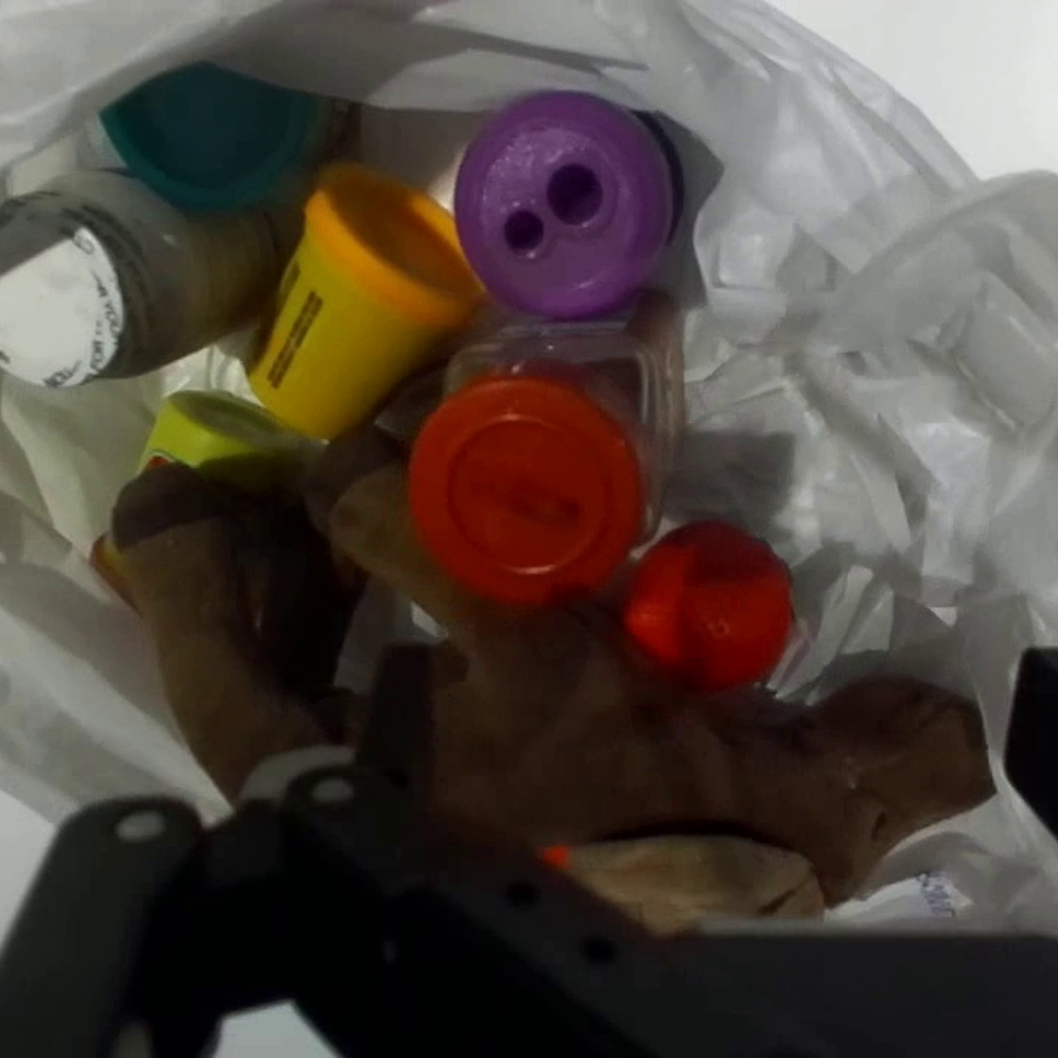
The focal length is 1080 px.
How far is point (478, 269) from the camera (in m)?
0.230
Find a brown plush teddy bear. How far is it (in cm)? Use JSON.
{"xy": [592, 735], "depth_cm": 25.3}
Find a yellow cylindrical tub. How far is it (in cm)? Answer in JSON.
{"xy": [335, 325], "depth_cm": 25.6}
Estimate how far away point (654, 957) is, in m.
0.085
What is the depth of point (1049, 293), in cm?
19.3
